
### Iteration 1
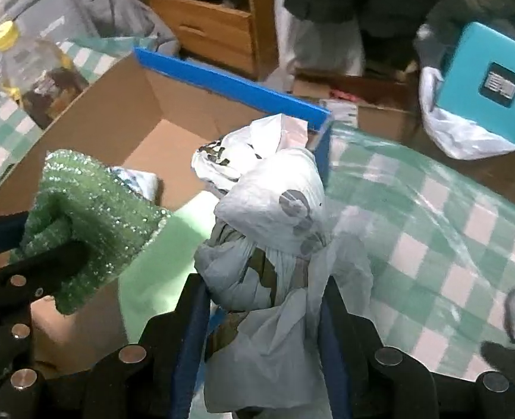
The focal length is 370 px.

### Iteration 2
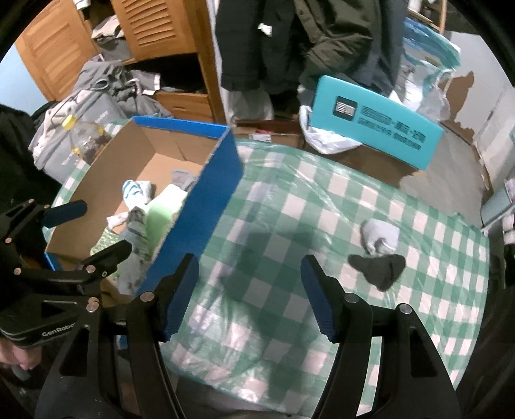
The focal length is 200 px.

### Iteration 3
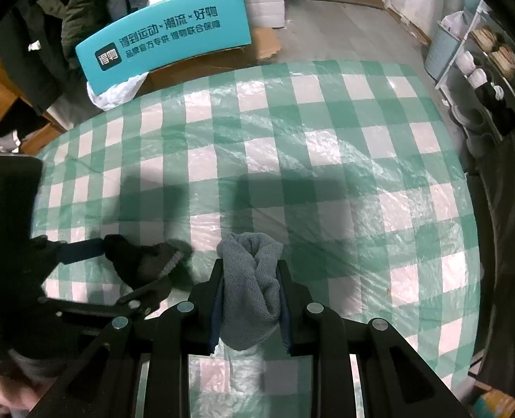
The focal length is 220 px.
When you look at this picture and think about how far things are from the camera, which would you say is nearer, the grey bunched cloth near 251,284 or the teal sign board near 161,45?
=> grey bunched cloth
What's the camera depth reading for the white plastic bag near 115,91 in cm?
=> 32.7
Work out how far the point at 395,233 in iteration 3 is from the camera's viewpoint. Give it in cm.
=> 16.9
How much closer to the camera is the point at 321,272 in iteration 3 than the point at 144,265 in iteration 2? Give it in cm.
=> 3.8
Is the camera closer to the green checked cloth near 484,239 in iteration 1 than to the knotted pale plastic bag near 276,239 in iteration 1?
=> no
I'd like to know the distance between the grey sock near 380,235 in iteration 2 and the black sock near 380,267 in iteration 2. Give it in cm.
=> 4.5
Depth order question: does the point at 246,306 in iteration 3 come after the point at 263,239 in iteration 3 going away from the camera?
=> no
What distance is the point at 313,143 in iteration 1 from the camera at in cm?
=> 24.8
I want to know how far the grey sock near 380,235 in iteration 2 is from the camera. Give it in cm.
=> 23.4
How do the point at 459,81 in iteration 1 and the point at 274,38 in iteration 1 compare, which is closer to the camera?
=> point at 459,81 in iteration 1
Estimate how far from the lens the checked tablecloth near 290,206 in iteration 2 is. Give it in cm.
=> 30.1
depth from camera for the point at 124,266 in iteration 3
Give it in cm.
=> 15.7
